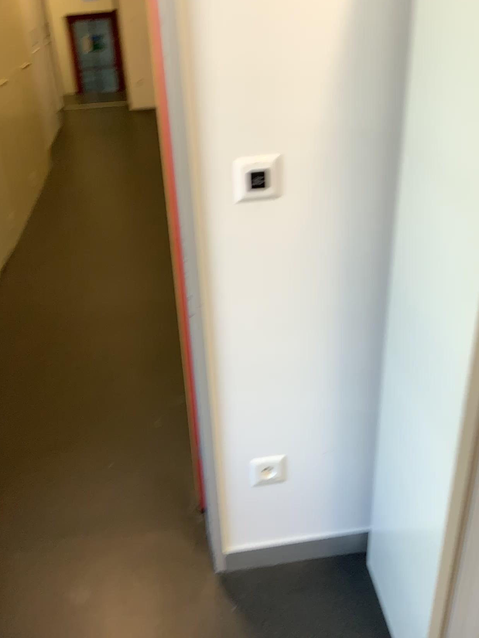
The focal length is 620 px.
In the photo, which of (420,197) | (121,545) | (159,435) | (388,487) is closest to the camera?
(420,197)

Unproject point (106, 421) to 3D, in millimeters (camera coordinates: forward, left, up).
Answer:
(2434, 521, -402)

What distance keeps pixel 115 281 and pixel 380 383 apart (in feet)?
7.64

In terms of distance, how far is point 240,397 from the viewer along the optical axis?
1541mm

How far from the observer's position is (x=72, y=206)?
4816 millimetres

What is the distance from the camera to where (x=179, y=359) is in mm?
2653

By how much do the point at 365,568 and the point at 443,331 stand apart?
0.99 m

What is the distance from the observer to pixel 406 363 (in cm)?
130

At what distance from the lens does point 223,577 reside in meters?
1.78

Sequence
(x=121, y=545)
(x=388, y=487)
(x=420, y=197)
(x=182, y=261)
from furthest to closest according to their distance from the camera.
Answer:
(x=121, y=545)
(x=388, y=487)
(x=182, y=261)
(x=420, y=197)

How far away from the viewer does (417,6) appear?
1063 mm

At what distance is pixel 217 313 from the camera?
142cm

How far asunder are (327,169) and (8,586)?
4.79ft

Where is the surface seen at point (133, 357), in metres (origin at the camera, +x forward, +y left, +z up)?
(2.84, 0.49, -0.18)

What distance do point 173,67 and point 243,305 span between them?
1.76ft

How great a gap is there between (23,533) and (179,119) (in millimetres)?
1422

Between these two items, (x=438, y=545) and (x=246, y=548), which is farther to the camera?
(x=246, y=548)

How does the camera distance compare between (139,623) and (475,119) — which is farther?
(139,623)

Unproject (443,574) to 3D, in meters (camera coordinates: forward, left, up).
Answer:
(1.27, -0.41, -0.51)

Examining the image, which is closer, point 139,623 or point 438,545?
point 438,545

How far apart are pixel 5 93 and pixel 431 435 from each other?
4.06 meters

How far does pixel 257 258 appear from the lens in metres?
1.37

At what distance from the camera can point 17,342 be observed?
2997 millimetres
